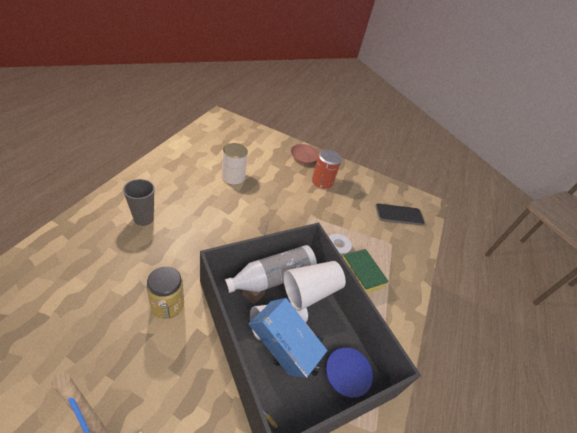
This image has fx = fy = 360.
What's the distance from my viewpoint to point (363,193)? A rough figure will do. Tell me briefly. Point (363,193) sits 1.19 metres from the camera.
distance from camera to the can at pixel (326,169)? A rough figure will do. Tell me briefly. The can at pixel (326,169) appears at a camera distance of 1.11 metres.
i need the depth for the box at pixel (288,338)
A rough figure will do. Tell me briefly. From where the picture was taken, the box at pixel (288,338) is about 0.64 metres away.
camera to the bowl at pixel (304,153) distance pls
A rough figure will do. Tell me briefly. Along the camera's viewing axis, the bowl at pixel (304,153) is 1.29 metres out.
